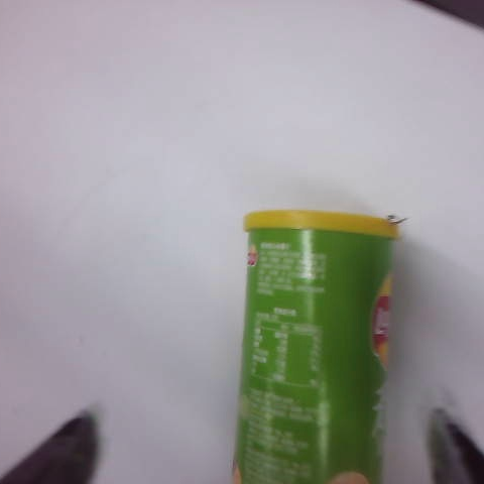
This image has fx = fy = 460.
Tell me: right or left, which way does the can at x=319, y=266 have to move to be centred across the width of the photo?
left

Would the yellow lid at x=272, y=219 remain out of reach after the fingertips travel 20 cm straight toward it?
no

